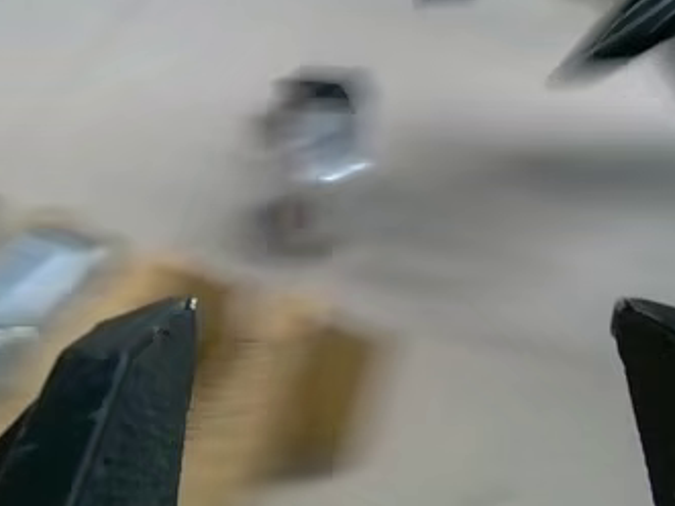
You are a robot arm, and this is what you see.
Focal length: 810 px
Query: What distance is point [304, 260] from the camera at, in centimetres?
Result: 31.2 cm.
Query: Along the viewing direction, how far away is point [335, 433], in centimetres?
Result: 23.9 cm.
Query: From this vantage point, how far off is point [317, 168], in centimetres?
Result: 30.9 cm.
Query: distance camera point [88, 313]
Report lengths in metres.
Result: 0.219 m.
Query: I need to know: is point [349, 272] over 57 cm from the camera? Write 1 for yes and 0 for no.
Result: 0
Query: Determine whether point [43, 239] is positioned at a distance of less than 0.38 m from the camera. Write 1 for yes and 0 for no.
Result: 1
